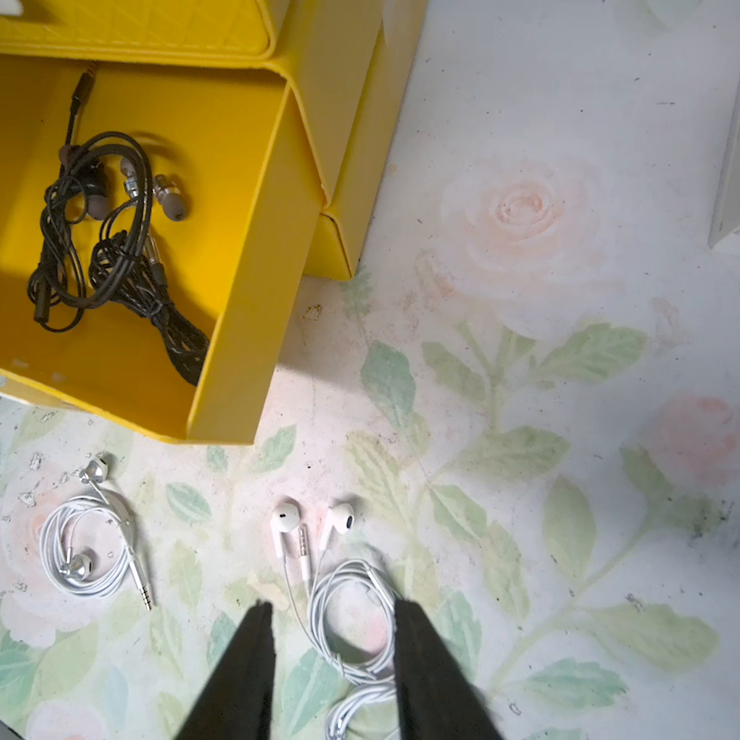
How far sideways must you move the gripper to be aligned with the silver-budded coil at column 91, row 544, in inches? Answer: left 6.2
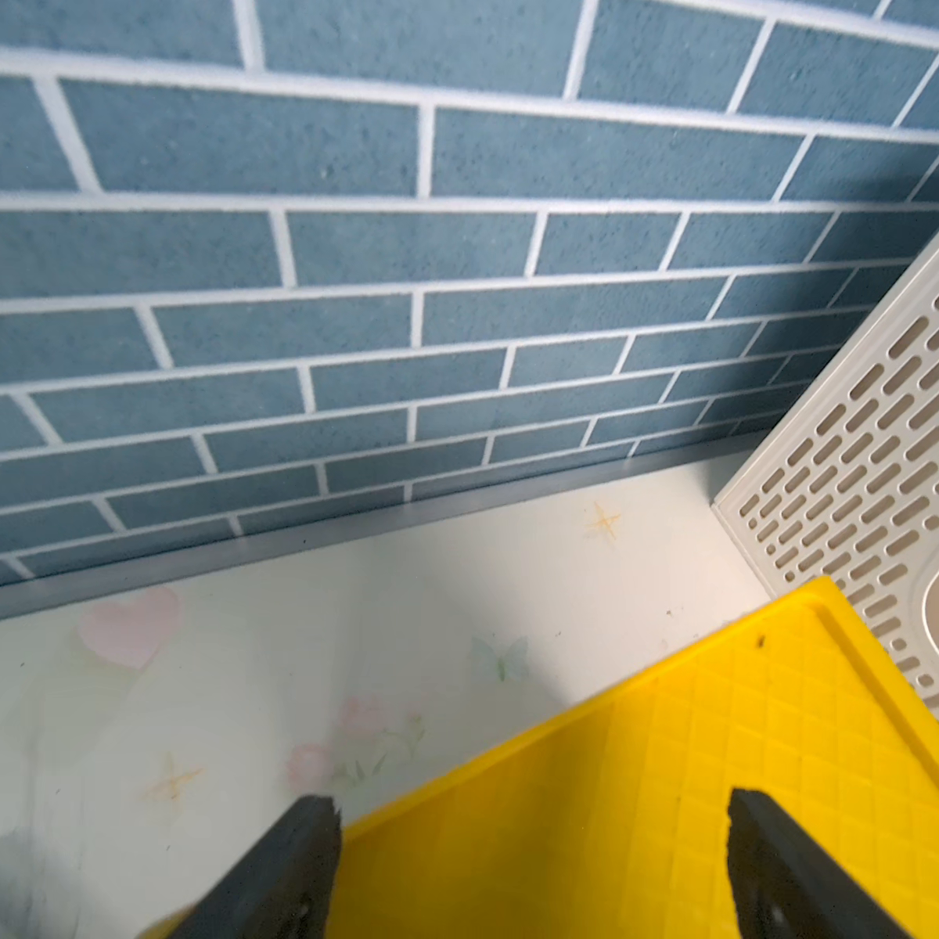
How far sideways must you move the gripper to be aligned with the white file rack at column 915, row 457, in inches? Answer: right 9.3
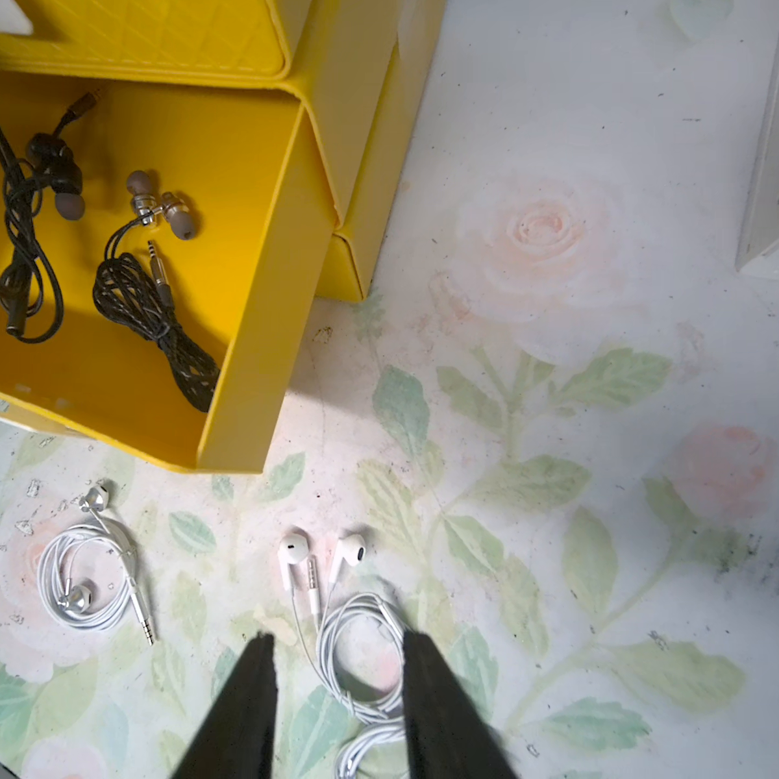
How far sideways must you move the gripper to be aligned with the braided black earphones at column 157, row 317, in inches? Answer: left 3.1
